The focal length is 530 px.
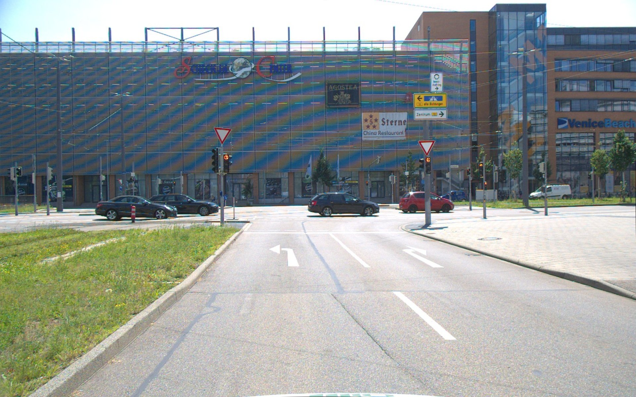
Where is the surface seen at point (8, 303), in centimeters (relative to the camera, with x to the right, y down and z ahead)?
(-419, 138, 711)

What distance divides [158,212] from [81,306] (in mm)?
25713

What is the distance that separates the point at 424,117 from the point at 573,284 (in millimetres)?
17670

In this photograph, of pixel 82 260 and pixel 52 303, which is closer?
pixel 52 303

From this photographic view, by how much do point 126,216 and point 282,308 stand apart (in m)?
26.5

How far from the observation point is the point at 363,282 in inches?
381

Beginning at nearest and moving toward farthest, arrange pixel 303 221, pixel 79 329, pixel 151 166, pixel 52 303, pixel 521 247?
1. pixel 79 329
2. pixel 52 303
3. pixel 521 247
4. pixel 303 221
5. pixel 151 166

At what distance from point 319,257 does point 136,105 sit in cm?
7332

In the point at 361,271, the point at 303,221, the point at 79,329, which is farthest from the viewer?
the point at 303,221

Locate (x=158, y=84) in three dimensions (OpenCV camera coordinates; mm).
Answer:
(-24523, -15792, 79800)

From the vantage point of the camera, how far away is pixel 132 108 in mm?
79664

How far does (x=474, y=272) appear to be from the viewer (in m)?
10.9

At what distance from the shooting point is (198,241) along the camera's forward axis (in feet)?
51.7

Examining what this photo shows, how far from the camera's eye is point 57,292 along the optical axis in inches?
317

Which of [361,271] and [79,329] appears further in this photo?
[361,271]

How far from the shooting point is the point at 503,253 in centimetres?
1379

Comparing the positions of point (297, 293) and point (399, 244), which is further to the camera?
point (399, 244)

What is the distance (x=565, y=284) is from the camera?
31.4 feet

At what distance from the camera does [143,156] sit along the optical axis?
262ft

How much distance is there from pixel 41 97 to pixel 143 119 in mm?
15267

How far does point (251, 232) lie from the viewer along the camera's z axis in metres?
21.9

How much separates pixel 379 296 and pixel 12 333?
16.2 feet

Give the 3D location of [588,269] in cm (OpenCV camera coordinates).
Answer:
(527, 140, 1064)
